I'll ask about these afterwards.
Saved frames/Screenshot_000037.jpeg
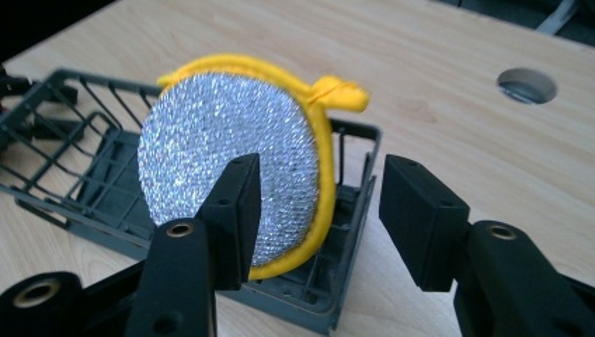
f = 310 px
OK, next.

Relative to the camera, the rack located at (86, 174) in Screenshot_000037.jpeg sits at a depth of 0.242 metres.
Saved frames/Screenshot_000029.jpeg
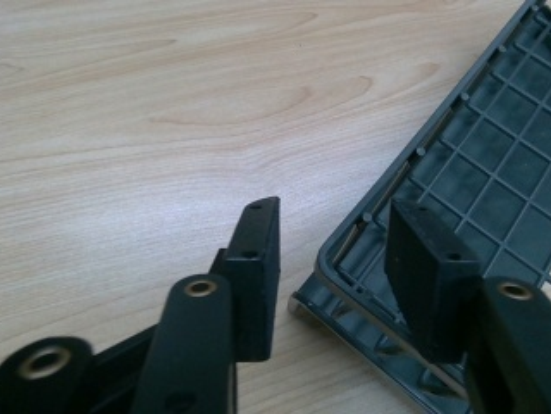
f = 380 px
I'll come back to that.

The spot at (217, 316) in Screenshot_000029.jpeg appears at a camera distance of 0.065 metres.
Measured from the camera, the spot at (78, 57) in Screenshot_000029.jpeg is 0.242 metres away.
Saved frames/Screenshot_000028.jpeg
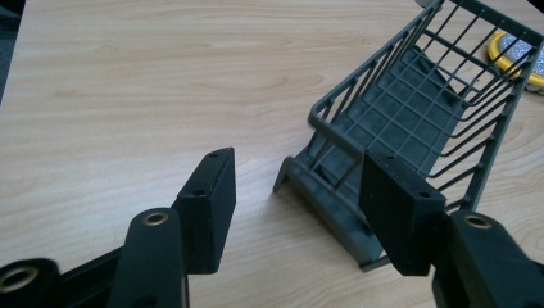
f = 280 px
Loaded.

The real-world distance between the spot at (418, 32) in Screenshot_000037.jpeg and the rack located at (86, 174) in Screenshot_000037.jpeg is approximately 0.364 metres.
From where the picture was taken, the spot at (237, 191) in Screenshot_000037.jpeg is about 0.080 metres away.
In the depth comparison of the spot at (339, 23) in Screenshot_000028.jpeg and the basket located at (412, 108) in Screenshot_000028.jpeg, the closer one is the basket located at (412, 108) in Screenshot_000028.jpeg.
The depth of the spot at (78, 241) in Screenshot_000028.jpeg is 0.186 metres.
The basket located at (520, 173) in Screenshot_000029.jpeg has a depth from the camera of 0.209 metres.
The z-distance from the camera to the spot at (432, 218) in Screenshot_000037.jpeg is 0.073 metres.
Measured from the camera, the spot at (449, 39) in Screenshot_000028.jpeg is 0.413 metres away.
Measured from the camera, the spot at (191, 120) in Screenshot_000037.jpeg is 0.154 metres away.
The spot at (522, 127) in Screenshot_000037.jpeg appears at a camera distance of 0.263 metres.
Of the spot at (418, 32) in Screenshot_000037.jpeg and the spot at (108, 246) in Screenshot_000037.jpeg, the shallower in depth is the spot at (108, 246) in Screenshot_000037.jpeg.
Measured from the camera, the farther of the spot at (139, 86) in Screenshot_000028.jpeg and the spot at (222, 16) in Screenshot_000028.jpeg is the spot at (222, 16) in Screenshot_000028.jpeg.
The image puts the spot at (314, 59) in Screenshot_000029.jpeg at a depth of 0.248 metres.
